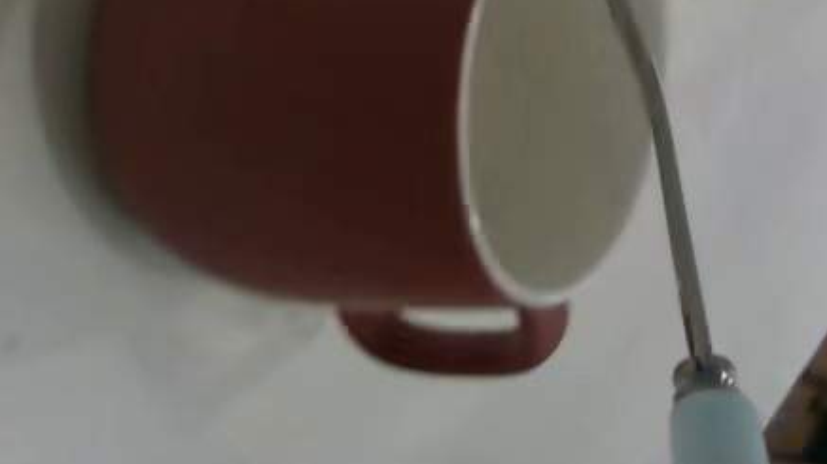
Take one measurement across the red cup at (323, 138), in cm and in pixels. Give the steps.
Real span: about 11.1 cm
Edges: (95, 138), (648, 138)
Apparent span = 648 - 95 = 553 px
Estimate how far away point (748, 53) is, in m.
0.558
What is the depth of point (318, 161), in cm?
19.3
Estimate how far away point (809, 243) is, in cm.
70.4
